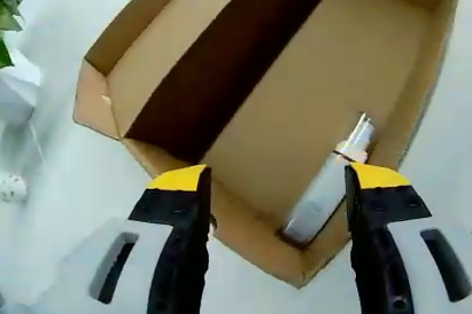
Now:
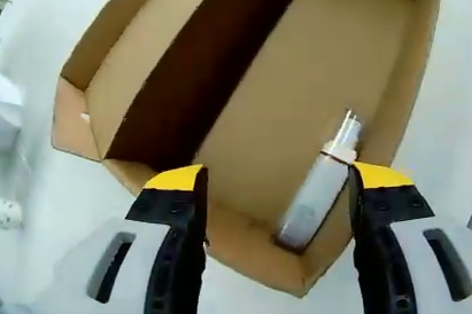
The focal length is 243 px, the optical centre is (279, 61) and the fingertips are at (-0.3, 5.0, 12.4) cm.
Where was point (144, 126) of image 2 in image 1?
[163, 114]
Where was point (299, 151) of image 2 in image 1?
[313, 149]
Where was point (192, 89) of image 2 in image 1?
[214, 83]
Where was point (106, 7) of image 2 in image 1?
out of view
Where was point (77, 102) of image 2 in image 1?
[99, 85]
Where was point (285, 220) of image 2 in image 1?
[292, 215]
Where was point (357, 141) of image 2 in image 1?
[369, 143]
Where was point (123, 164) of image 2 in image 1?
[142, 145]
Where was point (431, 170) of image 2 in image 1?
[438, 177]
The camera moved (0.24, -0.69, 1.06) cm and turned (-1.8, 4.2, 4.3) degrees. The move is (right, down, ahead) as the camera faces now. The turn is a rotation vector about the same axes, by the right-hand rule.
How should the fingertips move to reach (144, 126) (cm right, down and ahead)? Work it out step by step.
Same point in image 1: (163, 114)
Lens distortion: too large to triangulate
Estimated depth ≈ 14.8 cm
Right of the camera ≈ -9.6 cm
Down from the camera ≈ 4.6 cm
From the fingertips = (right, down, depth) − fingertips = (-9.6, 4.6, 14.8) − (-0.3, 5.0, 12.4) = (-9.3, -0.4, 2.4) cm
Between the fingers? no
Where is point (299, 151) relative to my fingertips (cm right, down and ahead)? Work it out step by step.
Same point in image 1: (313, 149)
Lens distortion: small
Corrected for the turn = (313, 149) rotated by (1.8, -4.2, -4.3) degrees = (301, 138)
Disparity in y = 138 − 151 = -13 px
Pixels from centre = 138 − 61 = 77 px
Depth = (focal length × move down − pixels from centre × move ahead) ÷ disparity = (243 × (-0.69) − 77 × 1.06) ÷ (-13) = (-167.67 − 81.62) ÷ (-13) = -249.29 ÷ (-13) = 19.2 cm
Right of the camera ≈ 1.6 cm
Down from the camera ≈ 7.5 cm
From the fingertips = (right, down, depth) − fingertips = (1.6, 7.5, 19.2) − (-0.3, 5.0, 12.4) = (1.9, 2.5, 6.8) cm
Between the fingers? no
